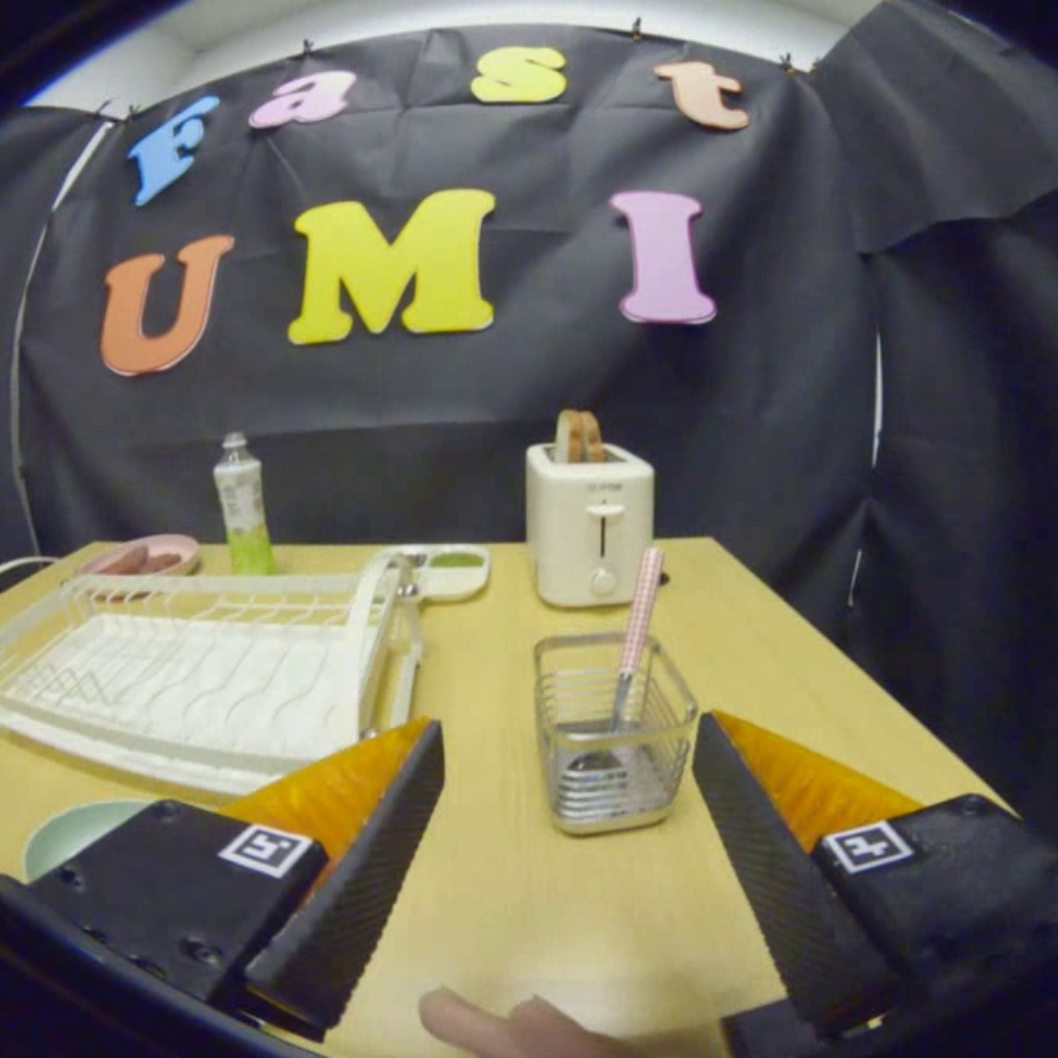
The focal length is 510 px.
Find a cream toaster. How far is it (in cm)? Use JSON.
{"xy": [587, 521], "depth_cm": 50.8}
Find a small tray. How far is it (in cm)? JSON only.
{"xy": [445, 568], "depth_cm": 62.0}
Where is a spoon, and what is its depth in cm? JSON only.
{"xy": [634, 639], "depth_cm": 28.1}
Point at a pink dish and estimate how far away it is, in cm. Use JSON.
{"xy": [142, 557], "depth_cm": 57.6}
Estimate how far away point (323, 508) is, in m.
0.770
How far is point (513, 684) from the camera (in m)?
0.400
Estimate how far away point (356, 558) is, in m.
0.692
